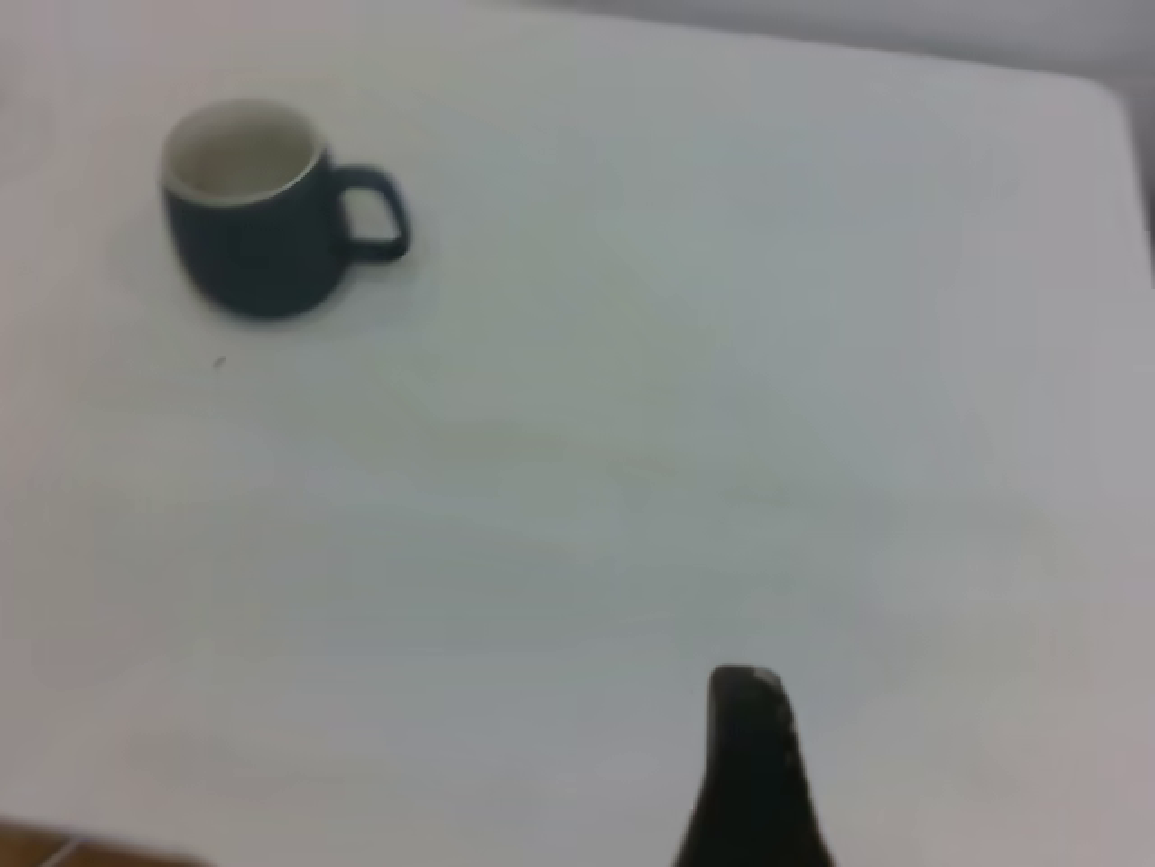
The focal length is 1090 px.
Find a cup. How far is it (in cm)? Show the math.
Location: (255, 185)
Edges: (227, 102), (325, 297)
Size in the image = √((325 - 227)² + (297 - 102)²) = 218 px
Physical size ≈ 11.2 cm
Distance from the camera = focal length · physical size / size in the image = 1090 · 11.2 / 218 = 56.0 cm
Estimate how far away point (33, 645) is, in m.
0.51
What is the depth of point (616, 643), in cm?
51.8
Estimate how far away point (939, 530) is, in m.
0.56
